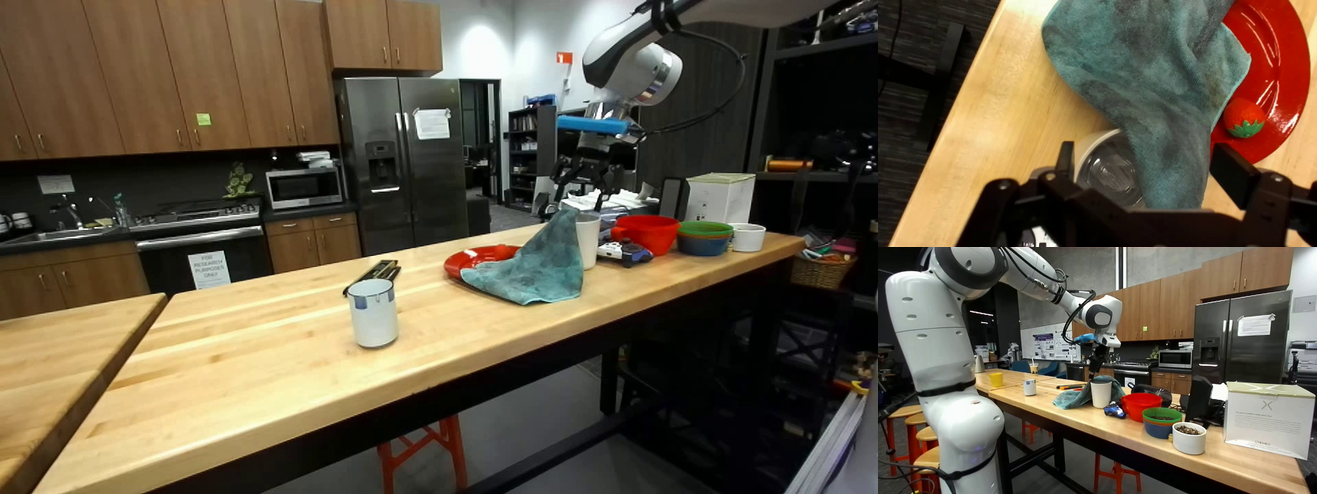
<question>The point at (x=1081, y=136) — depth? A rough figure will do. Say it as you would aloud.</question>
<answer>thirty centimetres</answer>
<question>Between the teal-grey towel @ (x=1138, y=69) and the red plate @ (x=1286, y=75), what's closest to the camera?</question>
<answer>the teal-grey towel</answer>
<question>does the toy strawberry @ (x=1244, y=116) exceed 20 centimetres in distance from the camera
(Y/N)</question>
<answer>Y</answer>
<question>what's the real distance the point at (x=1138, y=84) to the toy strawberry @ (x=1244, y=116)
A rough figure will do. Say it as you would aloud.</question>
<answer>thirteen centimetres</answer>
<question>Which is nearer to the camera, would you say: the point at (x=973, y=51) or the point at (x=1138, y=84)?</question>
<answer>the point at (x=1138, y=84)</answer>
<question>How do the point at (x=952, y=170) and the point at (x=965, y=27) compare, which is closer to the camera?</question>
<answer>the point at (x=952, y=170)</answer>
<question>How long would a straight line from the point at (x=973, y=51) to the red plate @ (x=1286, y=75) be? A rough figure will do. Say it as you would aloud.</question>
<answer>one hundred twenty-four centimetres</answer>
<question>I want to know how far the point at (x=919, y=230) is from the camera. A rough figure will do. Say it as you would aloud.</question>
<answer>twenty-seven centimetres</answer>
